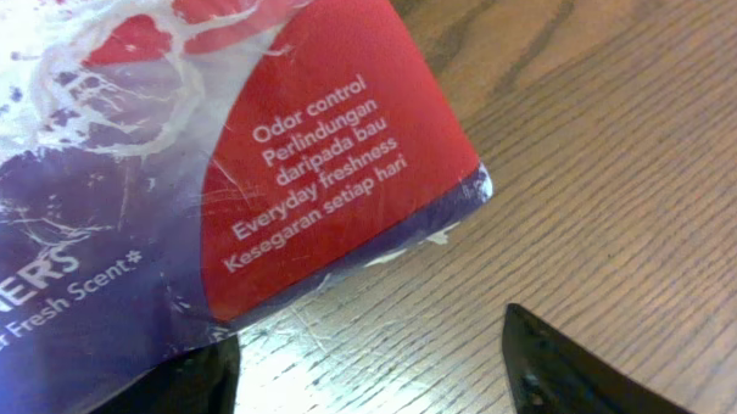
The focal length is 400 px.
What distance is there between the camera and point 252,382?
128mm

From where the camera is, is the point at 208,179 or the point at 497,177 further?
the point at 497,177

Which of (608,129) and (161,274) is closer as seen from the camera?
(161,274)

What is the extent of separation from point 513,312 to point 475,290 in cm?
5.2

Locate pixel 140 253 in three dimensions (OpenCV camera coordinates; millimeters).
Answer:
(-41, 8, 69)

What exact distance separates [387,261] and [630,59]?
11.7 cm

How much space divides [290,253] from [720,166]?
0.178 m

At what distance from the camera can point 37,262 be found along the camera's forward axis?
0.065 m

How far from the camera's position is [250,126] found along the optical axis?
73 millimetres

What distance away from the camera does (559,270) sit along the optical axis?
5.81 inches

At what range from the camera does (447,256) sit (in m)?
0.138

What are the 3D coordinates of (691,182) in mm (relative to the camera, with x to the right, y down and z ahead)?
(127, -10, 157)

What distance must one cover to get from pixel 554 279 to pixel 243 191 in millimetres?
122

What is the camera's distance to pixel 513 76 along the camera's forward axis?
13.7 centimetres

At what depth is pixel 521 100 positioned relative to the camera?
139mm

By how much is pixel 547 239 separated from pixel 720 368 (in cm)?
10.0

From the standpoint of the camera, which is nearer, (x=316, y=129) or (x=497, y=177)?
(x=316, y=129)

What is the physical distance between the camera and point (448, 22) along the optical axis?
13.0cm

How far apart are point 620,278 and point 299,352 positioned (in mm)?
124

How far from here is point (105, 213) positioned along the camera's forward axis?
6.8 cm

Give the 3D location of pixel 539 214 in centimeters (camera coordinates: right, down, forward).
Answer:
(6.2, 0.3, 14.4)
